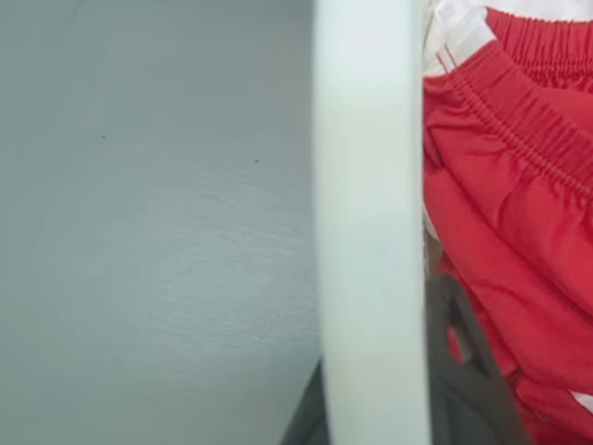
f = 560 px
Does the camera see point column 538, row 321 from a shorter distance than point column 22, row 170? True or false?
true
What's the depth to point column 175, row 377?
218 mm
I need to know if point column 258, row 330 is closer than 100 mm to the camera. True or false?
false
